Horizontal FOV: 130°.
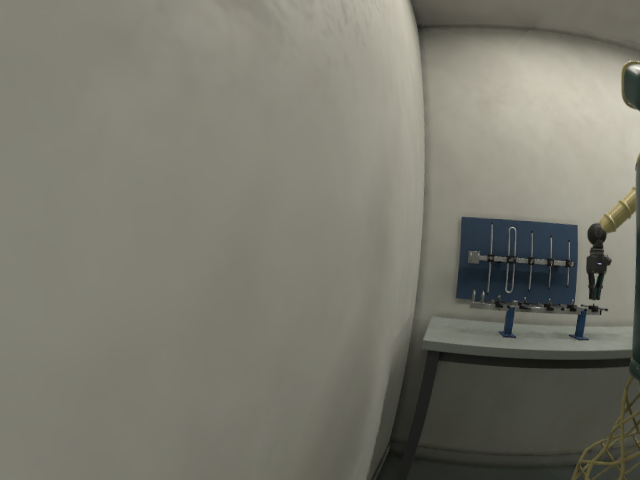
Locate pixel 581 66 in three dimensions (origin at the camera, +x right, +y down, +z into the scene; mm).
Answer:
(1653, -1097, 983)

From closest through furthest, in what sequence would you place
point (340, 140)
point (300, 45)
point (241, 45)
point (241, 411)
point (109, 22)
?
point (109, 22) → point (241, 45) → point (241, 411) → point (300, 45) → point (340, 140)

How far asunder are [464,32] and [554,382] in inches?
84.49

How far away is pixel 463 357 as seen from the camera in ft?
2.425

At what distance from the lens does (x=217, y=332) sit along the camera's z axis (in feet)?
0.551

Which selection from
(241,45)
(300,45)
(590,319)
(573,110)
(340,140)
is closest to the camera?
(241,45)

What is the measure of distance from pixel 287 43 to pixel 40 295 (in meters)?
0.256

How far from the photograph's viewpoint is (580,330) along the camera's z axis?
26.99 inches

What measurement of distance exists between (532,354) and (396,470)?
3.170ft

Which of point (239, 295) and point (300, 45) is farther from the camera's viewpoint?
point (300, 45)

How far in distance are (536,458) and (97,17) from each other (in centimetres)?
196.0

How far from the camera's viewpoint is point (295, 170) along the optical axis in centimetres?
24.3

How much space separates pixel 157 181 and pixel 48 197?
2.26 inches

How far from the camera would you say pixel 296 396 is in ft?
0.883

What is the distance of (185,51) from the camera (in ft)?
0.403

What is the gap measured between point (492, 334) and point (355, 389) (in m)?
0.674

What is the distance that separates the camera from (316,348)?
0.307 meters

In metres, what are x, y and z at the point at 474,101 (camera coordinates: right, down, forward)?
(0.876, -0.785, 1.302)

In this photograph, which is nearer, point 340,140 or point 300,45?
point 300,45

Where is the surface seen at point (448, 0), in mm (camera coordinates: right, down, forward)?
(798, -1488, 1177)

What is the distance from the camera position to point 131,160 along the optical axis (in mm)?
108

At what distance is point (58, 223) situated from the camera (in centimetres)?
7.9

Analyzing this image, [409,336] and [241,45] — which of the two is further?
[409,336]
